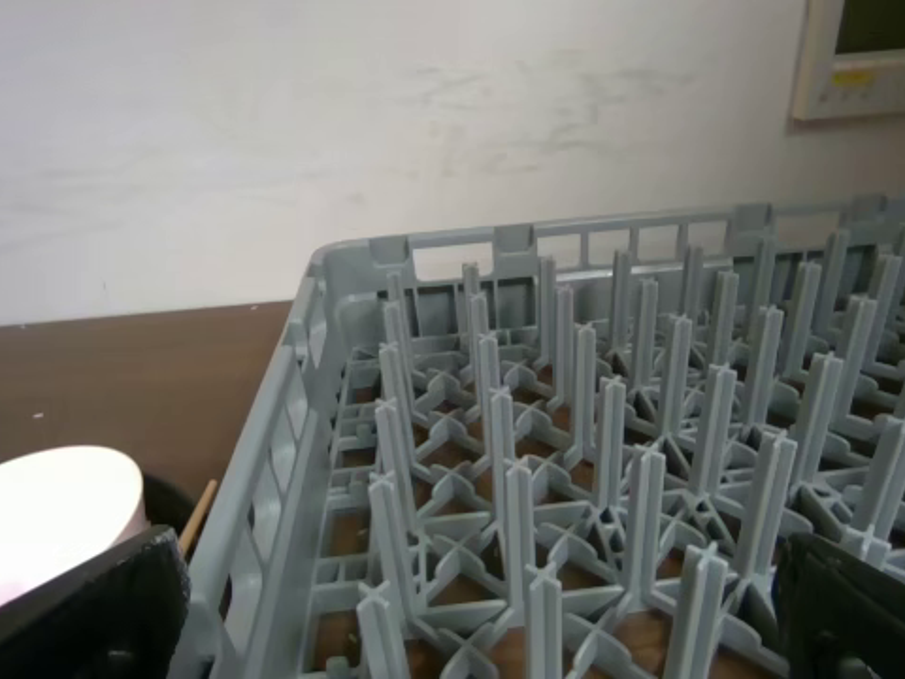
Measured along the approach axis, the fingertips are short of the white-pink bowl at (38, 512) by 7.5 inches.
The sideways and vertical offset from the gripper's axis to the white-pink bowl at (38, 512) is 9.5 inches left and 6.1 inches down.
